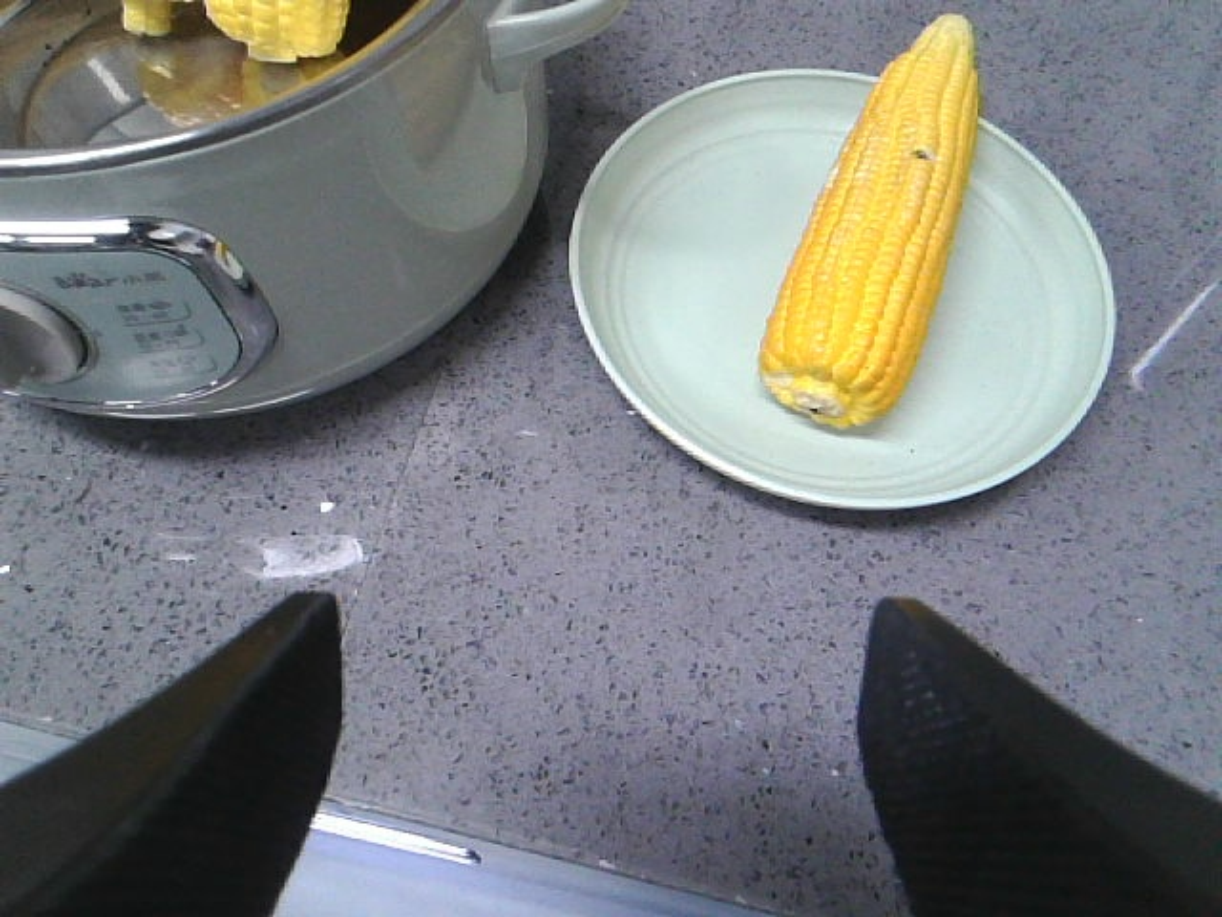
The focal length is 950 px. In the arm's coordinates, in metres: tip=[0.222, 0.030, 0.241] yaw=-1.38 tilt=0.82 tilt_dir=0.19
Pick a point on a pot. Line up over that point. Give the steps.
Pot: at (235, 234)
Where the gripper would land: (595, 794)
Gap right in the picture ~ -0.095 m
Gap up in the picture ~ 0.125 m
Picture right, in the arm's axes = (cos(yaw), sin(yaw)) = (cos(-1.38), sin(-1.38)) = (0.190, -0.982)
Picture up, in the arm's axes = (-sin(yaw), cos(yaw)) = (0.982, 0.190)
Move = gap right * picture right + gap up * picture up = -0.095 * (0.190, -0.982) + 0.125 * (0.982, 0.190) = (0.105, 0.117) m
New position = tip + move = (0.222, 0.030) + (0.105, 0.117) = (0.327, 0.147) m
Length of the move = sqrt(0.105**2 + 0.117**2) = 0.157 m
Lined up before the move (within 0.02 m)? 0.157 >= 0.02, so no
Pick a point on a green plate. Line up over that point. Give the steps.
Green plate: at (694, 209)
Where the gripper would land: (595, 794)
Gap right in the picture ~ 0.036 m
Gap up in the picture ~ 0.218 m
Picture right, in the arm's axes = (cos(yaw), sin(yaw)) = (cos(-1.38), sin(-1.38)) = (0.190, -0.982)
Picture up, in the arm's axes = (-sin(yaw), cos(yaw)) = (0.982, 0.190)
Move = gap right * picture right + gap up * picture up = 0.036 * (0.190, -0.982) + 0.218 * (0.982, 0.190) = (0.221, 0.006) m
New position = tip + move = (0.222, 0.030) + (0.221, 0.006) = (0.443, 0.036) m
Length of the move = sqrt(0.221**2 + 0.006**2) = 0.221 m
Lined up before the move (within 0.02 m)? 0.221 >= 0.02, so no
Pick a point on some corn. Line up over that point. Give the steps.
Corn: at (850, 316)
Where the gripper would land: (595, 794)
Gap right in the picture ~ 0.080 m
Gap up in the picture ~ 0.142 m
Picture right, in the arm's axes = (cos(yaw), sin(yaw)) = (cos(-1.38), sin(-1.38)) = (0.190, -0.982)
Picture up, in the arm's axes = (-sin(yaw), cos(yaw)) = (0.982, 0.190)
Move = gap right * picture right + gap up * picture up = 0.080 * (0.190, -0.982) + 0.142 * (0.982, 0.190) = (0.155, -0.052) m
New position = tip + move = (0.222, 0.030) + (0.155, -0.052) = (0.377, -0.022) m
Length of the move = sqrt(0.155**2 + (-0.052)**2) = 0.163 m
Lined up before the move (within 0.02 m)? 0.163 >= 0.02, so no
